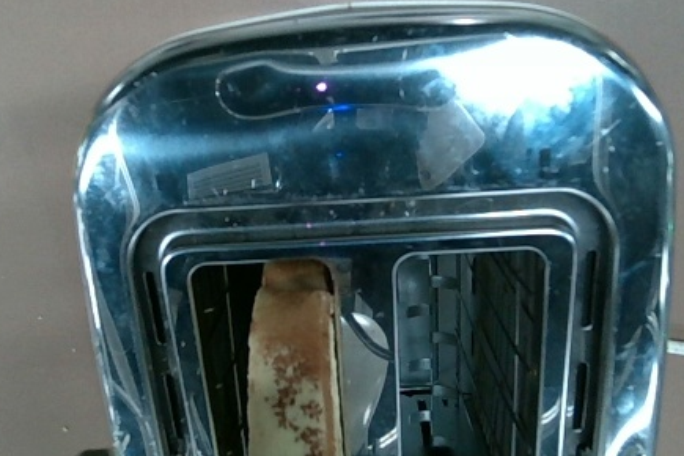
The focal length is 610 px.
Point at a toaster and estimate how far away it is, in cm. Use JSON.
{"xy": [469, 156], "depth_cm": 13.9}
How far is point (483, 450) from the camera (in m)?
0.278
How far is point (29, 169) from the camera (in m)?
0.342
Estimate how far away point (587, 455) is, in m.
0.166
